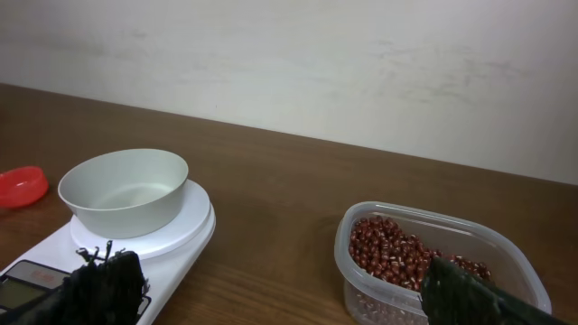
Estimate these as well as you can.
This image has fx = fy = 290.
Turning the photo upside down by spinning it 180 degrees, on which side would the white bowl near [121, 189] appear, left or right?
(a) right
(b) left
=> a
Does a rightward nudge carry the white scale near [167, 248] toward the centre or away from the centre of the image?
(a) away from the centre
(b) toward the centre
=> b
